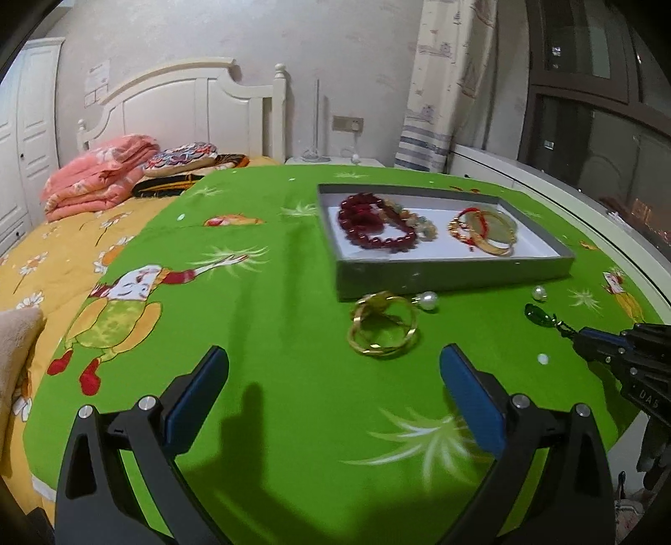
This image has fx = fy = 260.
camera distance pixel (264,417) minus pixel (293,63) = -90 cm
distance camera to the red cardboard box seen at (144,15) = no red cardboard box in this image
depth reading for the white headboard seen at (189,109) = 105 cm
